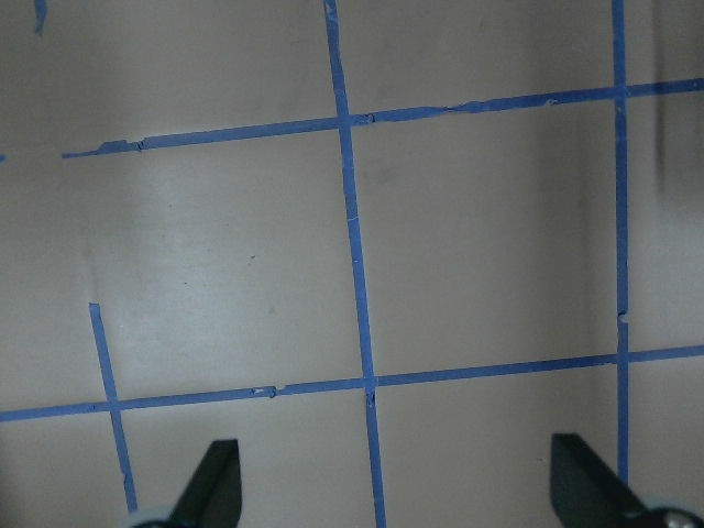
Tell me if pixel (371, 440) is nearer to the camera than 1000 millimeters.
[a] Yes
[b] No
[a]
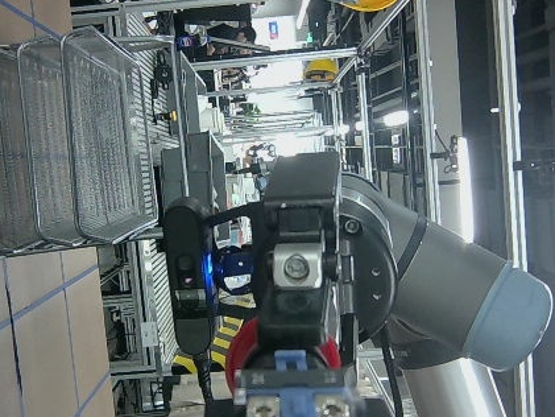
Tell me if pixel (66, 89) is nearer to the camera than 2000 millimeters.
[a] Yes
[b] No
[a]
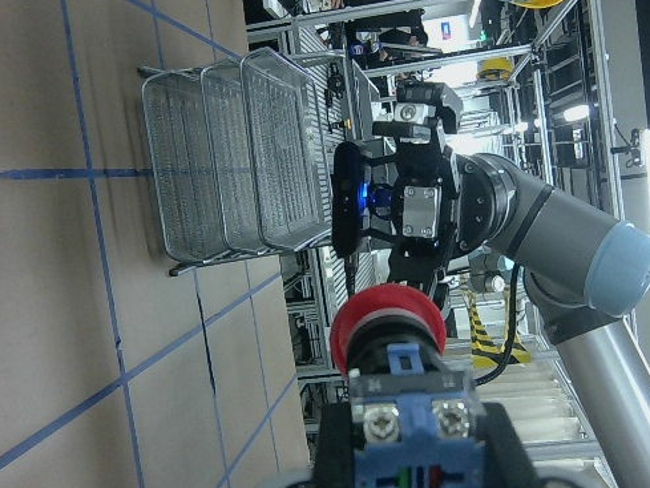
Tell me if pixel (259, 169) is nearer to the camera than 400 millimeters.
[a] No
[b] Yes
[a]
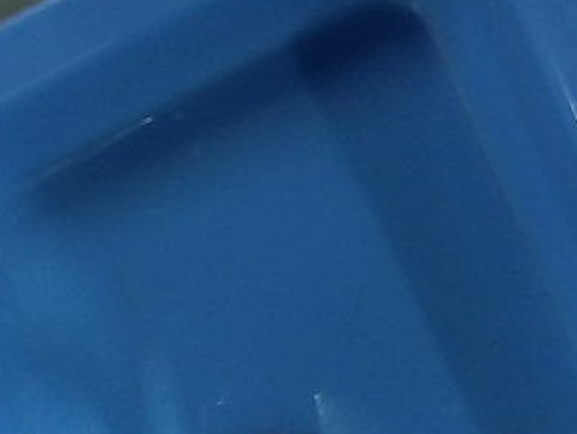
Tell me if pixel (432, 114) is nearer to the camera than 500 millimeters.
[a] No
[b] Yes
[b]
